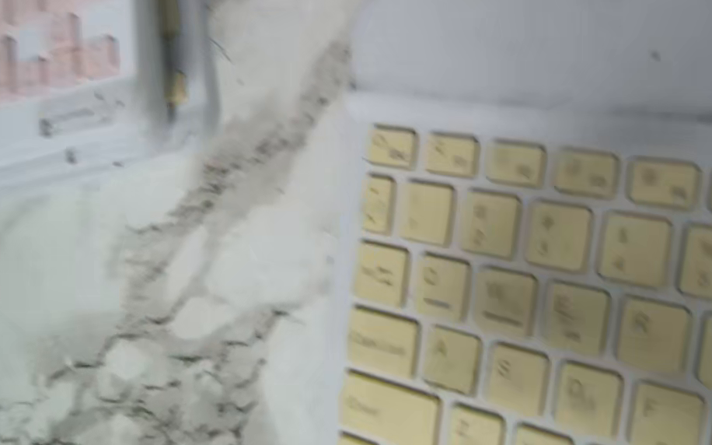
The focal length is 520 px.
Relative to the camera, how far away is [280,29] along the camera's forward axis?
0.16 metres

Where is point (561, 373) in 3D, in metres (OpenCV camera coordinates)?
(0.050, 0.034, 0.120)

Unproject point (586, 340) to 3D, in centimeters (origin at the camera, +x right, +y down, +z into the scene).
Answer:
(5.5, 2.6, 11.7)

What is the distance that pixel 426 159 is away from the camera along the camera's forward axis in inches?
5.50

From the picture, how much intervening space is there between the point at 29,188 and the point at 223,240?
9.7 centimetres

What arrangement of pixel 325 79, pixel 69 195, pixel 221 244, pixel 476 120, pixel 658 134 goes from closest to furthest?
pixel 658 134, pixel 476 120, pixel 325 79, pixel 221 244, pixel 69 195

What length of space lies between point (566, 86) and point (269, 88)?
0.09 m

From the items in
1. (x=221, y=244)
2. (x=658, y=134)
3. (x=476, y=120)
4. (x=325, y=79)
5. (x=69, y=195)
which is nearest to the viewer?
(x=658, y=134)

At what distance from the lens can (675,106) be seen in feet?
0.35

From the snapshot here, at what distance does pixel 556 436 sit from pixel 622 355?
2.5cm

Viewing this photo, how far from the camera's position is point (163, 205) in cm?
19.1

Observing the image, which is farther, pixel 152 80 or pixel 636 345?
pixel 152 80

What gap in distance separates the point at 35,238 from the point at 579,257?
0.672 feet

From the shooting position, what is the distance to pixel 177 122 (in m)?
0.18

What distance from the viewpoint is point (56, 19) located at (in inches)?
6.83

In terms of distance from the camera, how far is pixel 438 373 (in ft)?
0.45

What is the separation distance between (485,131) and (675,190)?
0.157 feet

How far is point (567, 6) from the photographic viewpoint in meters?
0.12

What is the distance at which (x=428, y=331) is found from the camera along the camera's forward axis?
0.459 ft

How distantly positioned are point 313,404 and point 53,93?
0.12 metres

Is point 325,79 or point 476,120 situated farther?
point 325,79

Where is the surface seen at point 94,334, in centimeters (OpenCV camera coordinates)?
(-9.2, 3.8, 21.2)

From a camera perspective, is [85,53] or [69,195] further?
[69,195]
